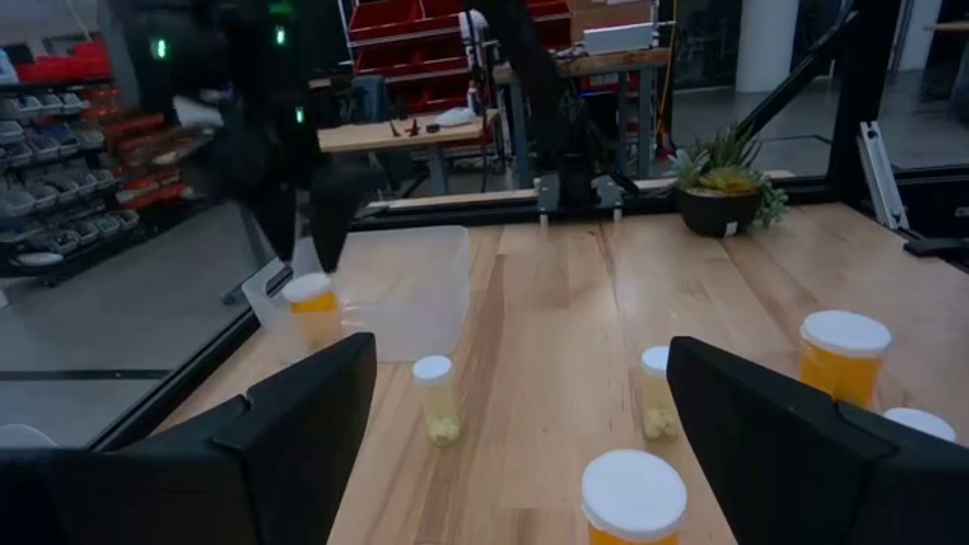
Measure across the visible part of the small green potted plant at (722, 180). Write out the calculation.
Real span ≈ 12.1 cm
Endpoints: (706, 143), (744, 231)
Span in the image = √((744 − 706)² + (231 − 143)²) = 96 px
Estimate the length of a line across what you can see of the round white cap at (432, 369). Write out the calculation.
Real span ≈ 2.6 cm
Endpoints: (413, 375), (451, 365)
Span in the image = √((451 − 413)² + (375 − 365)²) = 39 px
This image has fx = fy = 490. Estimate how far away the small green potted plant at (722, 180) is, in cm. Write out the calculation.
Distance from the camera = focal length × real span / span in the image = 490 × 12.1 / 96 = 61.8 cm
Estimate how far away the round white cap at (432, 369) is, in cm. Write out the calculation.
Distance from the camera = focal length × real span / span in the image = 490 × 2.6 / 39 = 32.7 cm
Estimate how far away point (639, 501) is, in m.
0.211
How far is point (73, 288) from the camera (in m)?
3.366
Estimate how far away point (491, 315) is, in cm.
50.4
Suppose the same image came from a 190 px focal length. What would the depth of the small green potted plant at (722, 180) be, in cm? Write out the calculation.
Distance from the camera = focal length × real span / span in the image = 190 × 12.1 / 96 = 23.9 cm
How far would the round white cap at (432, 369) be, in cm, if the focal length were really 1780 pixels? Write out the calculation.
Distance from the camera = focal length × real span / span in the image = 1780 × 2.6 / 39 = 118.7 cm
